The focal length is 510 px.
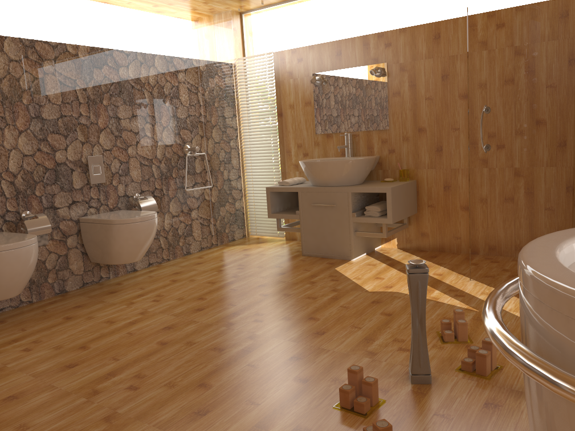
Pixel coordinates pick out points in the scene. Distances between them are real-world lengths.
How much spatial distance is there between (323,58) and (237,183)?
1.45 m

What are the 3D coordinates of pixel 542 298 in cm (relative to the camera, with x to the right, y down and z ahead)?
(46, 15, 92)

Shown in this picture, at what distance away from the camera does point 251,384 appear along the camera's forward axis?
2042 millimetres

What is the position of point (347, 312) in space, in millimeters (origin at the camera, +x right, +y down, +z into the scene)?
(330, 535, 2789)

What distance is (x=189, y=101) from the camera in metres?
4.40

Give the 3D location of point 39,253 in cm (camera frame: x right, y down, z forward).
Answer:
(-164, 25, 335)

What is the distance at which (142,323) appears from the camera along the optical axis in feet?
9.27

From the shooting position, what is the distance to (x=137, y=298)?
330 centimetres

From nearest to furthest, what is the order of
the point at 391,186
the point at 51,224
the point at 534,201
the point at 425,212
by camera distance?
the point at 534,201, the point at 51,224, the point at 391,186, the point at 425,212

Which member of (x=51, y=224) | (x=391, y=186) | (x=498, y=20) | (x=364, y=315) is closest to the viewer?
(x=364, y=315)

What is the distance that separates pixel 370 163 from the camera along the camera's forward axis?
12.9 feet

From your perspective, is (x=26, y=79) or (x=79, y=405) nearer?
(x=79, y=405)

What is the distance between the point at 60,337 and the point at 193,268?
4.60ft

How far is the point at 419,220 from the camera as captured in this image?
4066 millimetres

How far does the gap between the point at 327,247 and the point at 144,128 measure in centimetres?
174

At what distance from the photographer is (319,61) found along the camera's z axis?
14.3ft

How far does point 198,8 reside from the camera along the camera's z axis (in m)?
4.44

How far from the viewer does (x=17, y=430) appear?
1.82 m

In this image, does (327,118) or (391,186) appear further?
(327,118)

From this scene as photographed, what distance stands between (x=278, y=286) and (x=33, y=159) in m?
1.80

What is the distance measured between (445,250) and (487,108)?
1352mm

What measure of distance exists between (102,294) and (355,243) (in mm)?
1878

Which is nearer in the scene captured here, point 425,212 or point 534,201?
point 534,201
